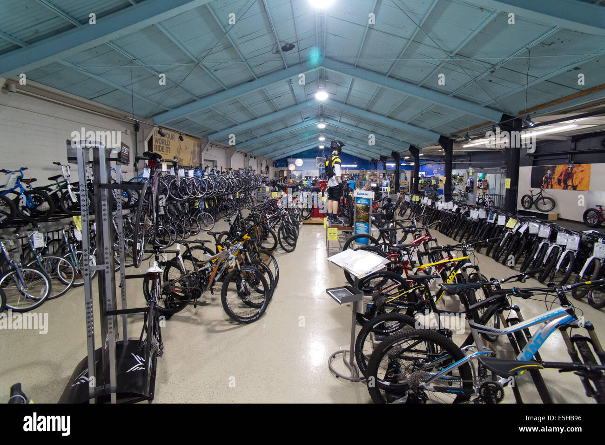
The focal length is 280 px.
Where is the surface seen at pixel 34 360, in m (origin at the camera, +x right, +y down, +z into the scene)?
(-2.29, 1.17, 2.37)

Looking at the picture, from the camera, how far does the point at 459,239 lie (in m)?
7.04

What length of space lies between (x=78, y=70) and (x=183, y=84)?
87.5 inches

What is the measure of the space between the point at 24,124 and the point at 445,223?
9.43 m

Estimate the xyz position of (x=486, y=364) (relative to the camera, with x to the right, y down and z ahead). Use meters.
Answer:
(0.97, 0.75, 1.47)

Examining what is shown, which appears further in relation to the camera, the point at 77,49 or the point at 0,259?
the point at 77,49

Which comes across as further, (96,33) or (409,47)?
(409,47)

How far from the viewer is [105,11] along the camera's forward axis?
150 inches

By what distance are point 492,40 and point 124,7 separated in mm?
5563

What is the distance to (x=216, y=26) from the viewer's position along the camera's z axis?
484cm

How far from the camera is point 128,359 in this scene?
2.10 m

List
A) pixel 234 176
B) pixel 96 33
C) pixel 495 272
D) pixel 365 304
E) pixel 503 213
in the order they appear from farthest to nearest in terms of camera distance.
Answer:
pixel 234 176, pixel 503 213, pixel 495 272, pixel 96 33, pixel 365 304

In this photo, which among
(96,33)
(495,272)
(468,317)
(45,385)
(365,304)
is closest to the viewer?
(468,317)

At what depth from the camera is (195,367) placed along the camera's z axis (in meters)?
2.27

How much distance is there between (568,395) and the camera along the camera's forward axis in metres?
1.98

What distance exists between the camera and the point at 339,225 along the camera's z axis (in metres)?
5.46

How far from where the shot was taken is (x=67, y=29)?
383cm

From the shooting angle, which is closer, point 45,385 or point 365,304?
point 45,385

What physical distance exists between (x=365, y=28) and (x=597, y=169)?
356 inches

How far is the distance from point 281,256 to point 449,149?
342 inches

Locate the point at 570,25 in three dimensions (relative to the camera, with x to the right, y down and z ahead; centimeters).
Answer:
(328, -241, 341)

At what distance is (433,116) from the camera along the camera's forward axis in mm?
8922

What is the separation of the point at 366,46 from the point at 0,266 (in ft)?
23.3
